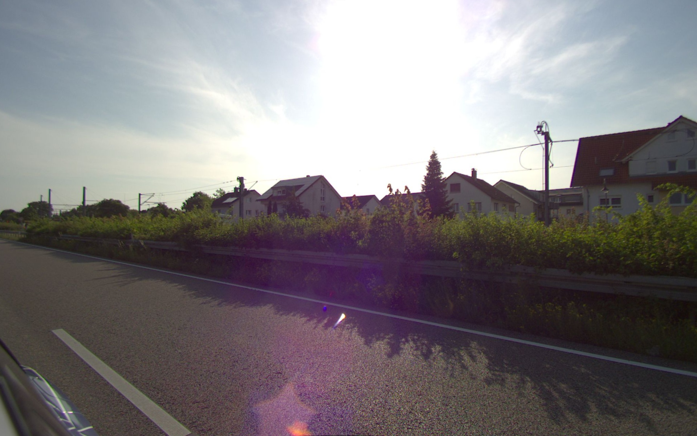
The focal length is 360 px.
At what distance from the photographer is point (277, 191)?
65028 millimetres

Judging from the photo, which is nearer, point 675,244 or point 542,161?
point 675,244

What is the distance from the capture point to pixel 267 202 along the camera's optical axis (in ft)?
219

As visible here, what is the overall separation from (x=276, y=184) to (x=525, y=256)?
224 feet

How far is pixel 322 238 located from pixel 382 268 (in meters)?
1.95

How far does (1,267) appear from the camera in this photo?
43.0ft

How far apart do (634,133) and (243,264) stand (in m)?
41.3

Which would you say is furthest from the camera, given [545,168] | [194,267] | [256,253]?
[545,168]

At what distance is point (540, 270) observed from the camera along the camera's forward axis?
17.4 ft

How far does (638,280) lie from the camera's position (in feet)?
15.1

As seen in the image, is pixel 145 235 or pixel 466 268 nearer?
pixel 466 268

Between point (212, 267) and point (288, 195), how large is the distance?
52.7 meters

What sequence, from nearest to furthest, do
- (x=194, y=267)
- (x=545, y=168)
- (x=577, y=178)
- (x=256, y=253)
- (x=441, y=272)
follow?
1. (x=441, y=272)
2. (x=256, y=253)
3. (x=194, y=267)
4. (x=545, y=168)
5. (x=577, y=178)

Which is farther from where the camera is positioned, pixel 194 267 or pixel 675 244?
pixel 194 267

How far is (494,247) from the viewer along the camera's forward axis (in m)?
5.87

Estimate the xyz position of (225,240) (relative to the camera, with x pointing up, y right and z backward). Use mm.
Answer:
(-669, -3405, -10509)

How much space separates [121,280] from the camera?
9.66 metres

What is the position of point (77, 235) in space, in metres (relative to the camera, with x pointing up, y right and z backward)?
(-1.13, -16.62, -22.62)

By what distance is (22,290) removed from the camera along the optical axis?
8.20m

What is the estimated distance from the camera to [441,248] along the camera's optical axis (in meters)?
6.49

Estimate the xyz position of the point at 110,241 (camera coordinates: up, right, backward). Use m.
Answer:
(-1.22, -11.63, -18.12)

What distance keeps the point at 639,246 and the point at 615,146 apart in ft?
127

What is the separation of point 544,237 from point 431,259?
1.80m
